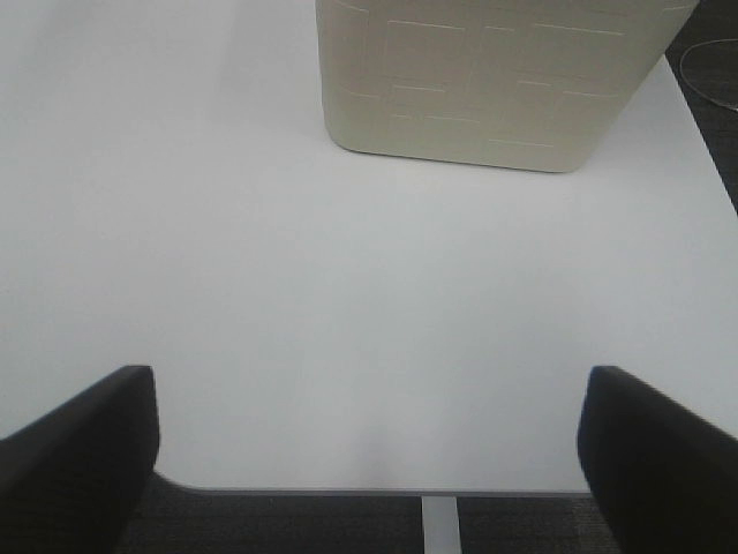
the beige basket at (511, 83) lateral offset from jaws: Right: 3.6 inches
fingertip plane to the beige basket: 10.4 inches
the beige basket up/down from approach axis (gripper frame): Up: 1.8 inches
